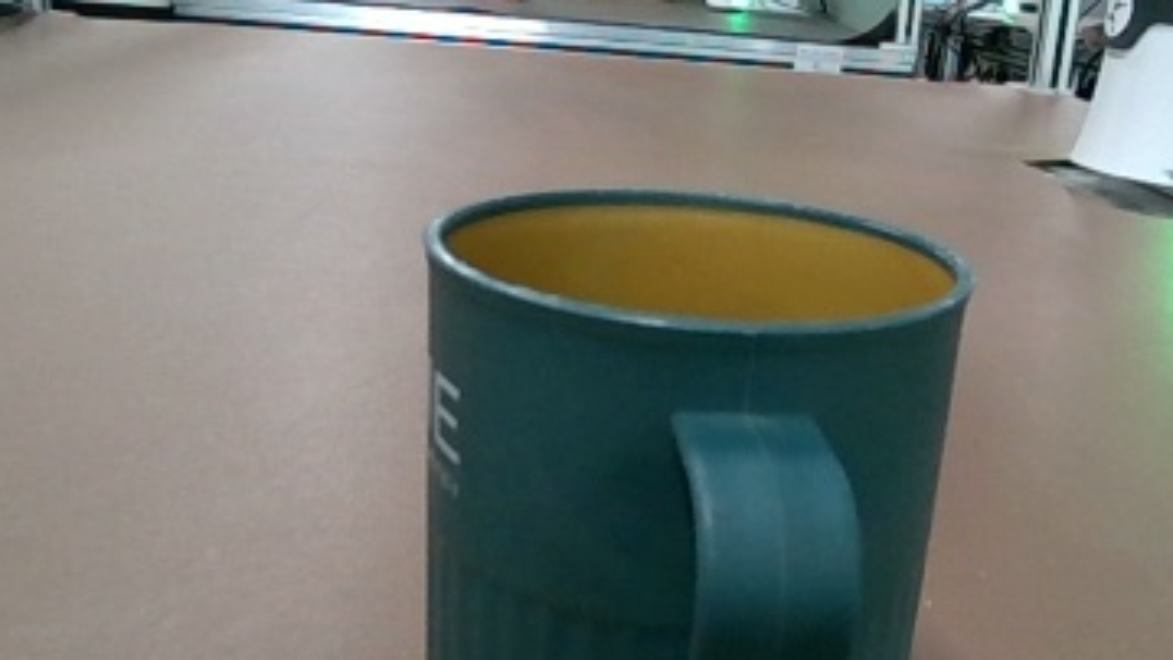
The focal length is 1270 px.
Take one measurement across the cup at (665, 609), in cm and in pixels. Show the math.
Actual span ≈ 6.9 cm
Edge pixels: (429, 572), (909, 649)
Apparent span = √((909 - 429)² + (649 - 572)²) = 486 px
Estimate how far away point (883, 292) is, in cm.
20.2
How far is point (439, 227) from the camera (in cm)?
17.9
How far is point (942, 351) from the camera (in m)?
0.165
